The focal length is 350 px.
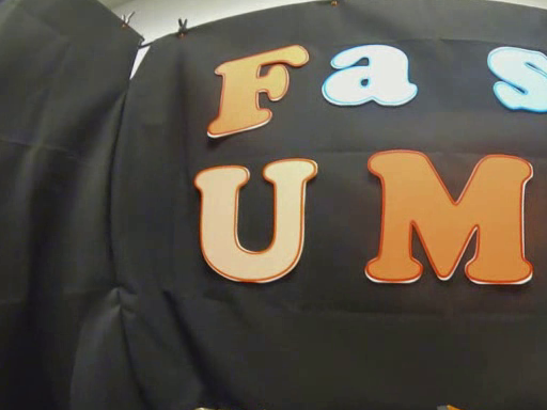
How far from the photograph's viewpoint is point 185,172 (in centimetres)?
87.0

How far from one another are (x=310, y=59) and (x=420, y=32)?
0.962ft

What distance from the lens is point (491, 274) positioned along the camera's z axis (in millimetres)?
539

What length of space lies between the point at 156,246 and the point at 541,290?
899 millimetres

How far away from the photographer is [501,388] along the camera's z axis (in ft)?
1.559

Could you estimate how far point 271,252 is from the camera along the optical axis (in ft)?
2.395

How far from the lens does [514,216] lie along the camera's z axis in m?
0.544

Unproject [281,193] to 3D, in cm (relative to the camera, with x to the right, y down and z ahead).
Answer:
(1.7, -2.8, 74.5)

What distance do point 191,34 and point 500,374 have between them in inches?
54.15

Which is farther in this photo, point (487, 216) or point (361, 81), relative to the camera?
point (361, 81)

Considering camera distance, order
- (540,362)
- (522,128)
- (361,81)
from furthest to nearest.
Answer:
(361,81) > (522,128) > (540,362)

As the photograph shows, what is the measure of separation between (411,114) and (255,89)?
15.63 inches

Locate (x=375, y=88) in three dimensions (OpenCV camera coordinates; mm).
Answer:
(216, -313, 722)

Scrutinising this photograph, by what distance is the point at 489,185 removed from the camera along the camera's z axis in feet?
1.892

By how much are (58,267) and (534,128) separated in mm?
1107

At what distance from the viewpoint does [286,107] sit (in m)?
0.794

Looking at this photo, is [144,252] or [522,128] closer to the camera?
[522,128]

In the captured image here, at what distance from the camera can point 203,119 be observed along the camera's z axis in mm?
883

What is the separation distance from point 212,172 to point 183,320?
42.1 centimetres

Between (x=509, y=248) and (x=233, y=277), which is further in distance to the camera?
(x=233, y=277)

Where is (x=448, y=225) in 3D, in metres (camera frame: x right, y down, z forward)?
(0.333, 0.038, 0.594)

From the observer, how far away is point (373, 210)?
66.0 cm

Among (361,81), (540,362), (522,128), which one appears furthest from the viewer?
(361,81)
